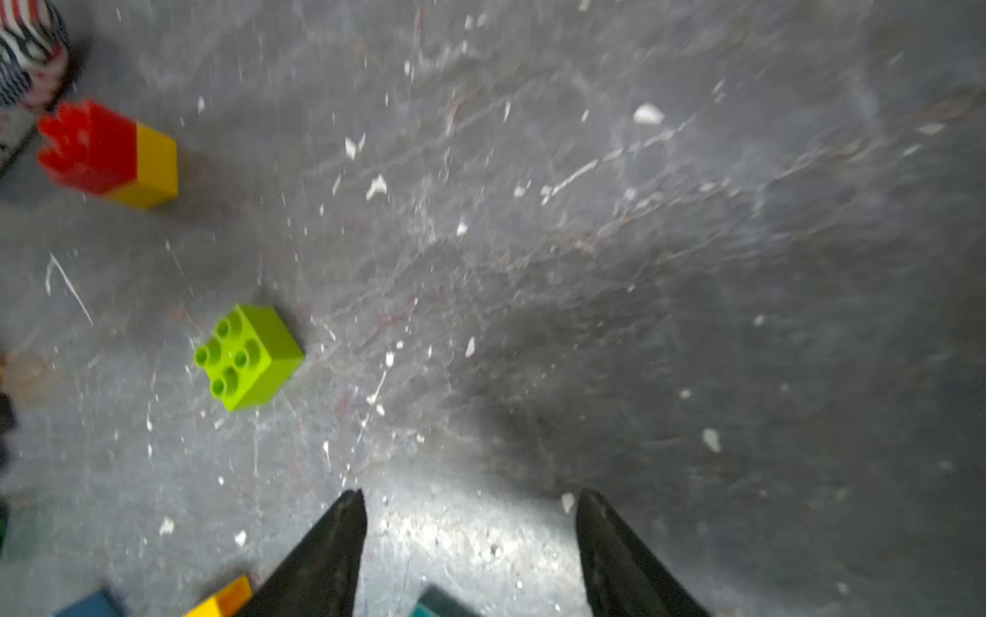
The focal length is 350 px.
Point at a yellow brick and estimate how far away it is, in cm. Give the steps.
Location: (152, 189)
Opposite edges: (136, 208), (167, 135)
Span in pixels = √((167 − 136)² + (208 − 135)²) = 79 px
Physical span ≈ 4.3 cm
Depth = focal length × physical span / span in pixels = 350 × 4.3 / 79 = 19.1 cm
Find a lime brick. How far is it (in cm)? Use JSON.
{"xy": [248, 358], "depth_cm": 14.7}
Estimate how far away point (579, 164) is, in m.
0.130
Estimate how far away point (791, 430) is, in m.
0.105
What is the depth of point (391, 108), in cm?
15.7
